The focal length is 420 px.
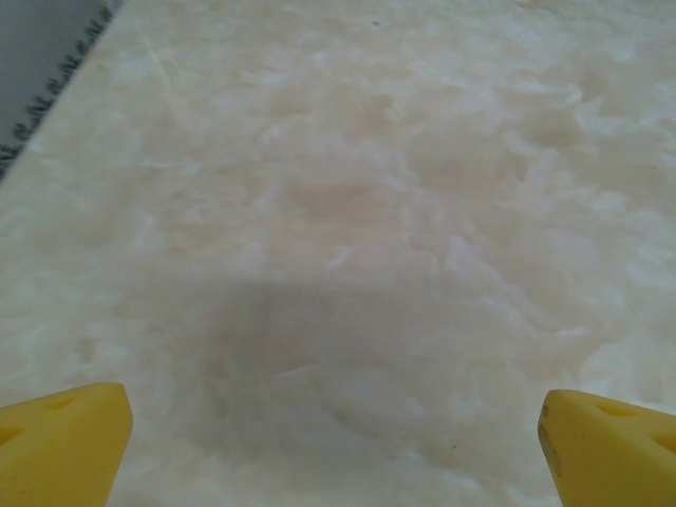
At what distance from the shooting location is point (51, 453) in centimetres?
7.1

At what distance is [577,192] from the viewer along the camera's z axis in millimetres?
234

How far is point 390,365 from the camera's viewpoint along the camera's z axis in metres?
0.192

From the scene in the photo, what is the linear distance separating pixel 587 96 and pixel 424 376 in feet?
0.726

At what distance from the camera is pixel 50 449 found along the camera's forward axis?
0.070 metres

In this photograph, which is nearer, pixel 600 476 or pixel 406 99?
pixel 600 476

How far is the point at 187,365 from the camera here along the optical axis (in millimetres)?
199

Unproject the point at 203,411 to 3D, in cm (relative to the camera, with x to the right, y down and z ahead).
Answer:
(-5.8, 7.0, 18.7)

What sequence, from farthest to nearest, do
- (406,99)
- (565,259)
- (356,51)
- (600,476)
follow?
(356,51) → (406,99) → (565,259) → (600,476)

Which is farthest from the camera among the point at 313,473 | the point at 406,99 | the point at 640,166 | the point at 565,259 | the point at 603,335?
the point at 406,99

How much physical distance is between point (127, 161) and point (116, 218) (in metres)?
0.047

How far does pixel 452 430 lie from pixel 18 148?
0.387 meters

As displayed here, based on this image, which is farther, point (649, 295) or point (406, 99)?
point (406, 99)

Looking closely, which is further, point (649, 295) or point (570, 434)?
point (649, 295)

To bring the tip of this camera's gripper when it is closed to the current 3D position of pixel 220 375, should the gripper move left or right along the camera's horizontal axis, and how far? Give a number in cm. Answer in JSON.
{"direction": "left", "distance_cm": 5.3}

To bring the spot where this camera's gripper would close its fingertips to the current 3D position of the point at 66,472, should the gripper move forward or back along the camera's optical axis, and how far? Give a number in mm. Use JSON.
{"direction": "back", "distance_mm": 19}

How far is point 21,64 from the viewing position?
343 millimetres

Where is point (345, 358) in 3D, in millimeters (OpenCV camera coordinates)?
(7, 48, 195)

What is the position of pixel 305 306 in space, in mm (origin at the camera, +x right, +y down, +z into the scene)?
(-13, 25, 210)

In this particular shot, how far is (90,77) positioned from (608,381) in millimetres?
393

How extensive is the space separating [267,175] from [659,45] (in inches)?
11.51

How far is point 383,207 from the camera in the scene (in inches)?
9.36

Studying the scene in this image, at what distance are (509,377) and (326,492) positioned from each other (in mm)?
94

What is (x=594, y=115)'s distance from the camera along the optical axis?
0.861ft

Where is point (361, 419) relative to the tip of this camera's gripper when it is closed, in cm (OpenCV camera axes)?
(1.3, 3.7, 8.7)

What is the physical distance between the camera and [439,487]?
0.166 metres

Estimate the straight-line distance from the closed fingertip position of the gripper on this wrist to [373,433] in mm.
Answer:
95
